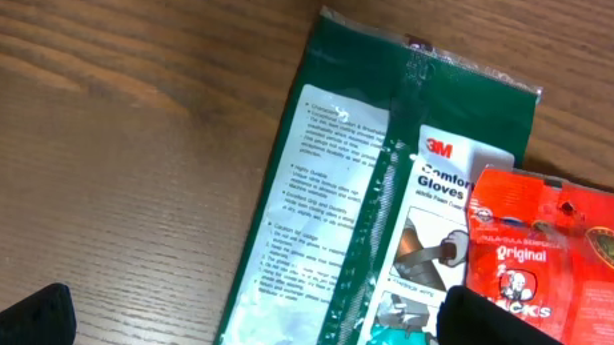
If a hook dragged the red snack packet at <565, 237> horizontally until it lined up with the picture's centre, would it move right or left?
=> Left
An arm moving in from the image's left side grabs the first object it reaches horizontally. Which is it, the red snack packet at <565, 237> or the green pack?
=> The green pack
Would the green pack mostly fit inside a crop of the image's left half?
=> No
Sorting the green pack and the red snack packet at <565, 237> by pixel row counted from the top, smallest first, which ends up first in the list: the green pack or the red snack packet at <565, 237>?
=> The green pack
